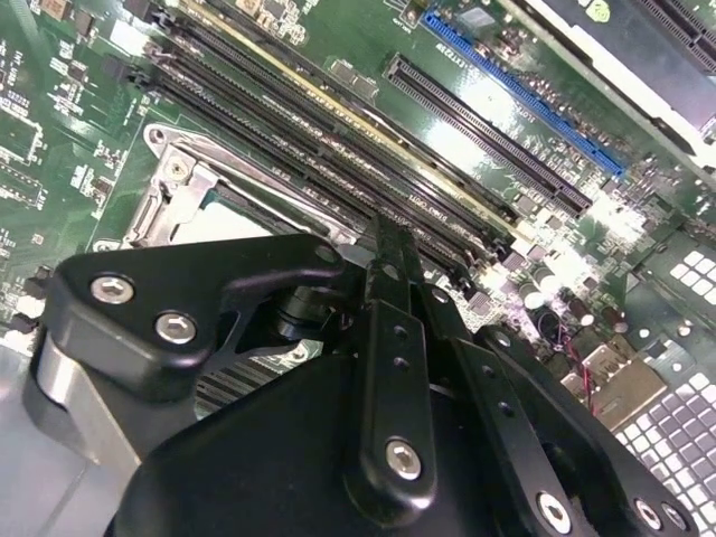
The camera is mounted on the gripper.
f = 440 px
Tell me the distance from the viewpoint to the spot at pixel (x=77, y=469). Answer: That's 178 millimetres.
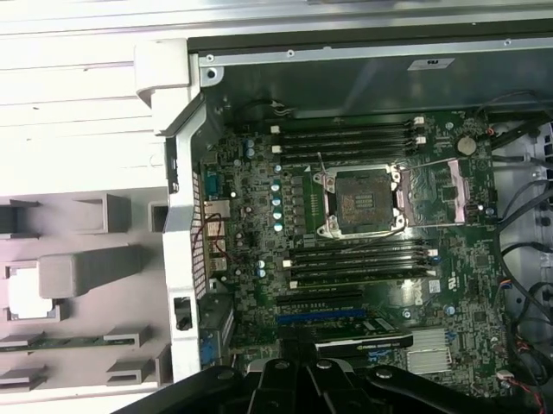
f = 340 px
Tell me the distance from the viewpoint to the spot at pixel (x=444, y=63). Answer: That's 254 millimetres.
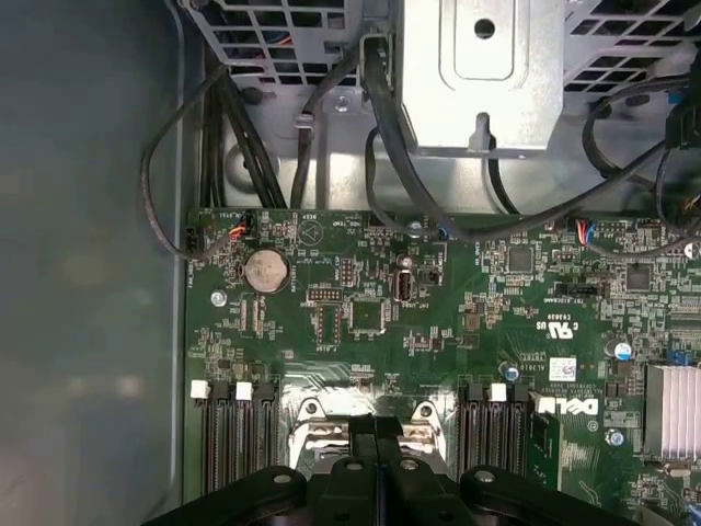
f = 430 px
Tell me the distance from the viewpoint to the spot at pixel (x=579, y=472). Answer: That's 213 millimetres.
